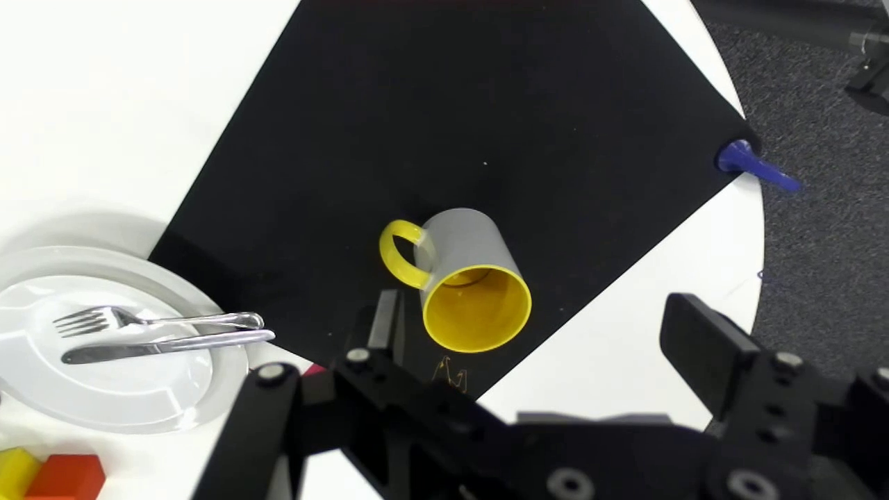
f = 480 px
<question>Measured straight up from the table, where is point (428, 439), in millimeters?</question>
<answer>313</answer>
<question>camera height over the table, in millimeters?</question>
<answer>367</answer>
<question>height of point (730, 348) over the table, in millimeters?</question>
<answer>287</answer>
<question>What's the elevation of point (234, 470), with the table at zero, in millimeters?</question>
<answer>318</answer>
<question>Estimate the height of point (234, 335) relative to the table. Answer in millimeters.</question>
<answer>35</answer>
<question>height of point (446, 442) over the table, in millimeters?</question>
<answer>317</answer>
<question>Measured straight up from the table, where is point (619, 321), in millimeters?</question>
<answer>0</answer>
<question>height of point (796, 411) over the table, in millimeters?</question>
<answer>316</answer>
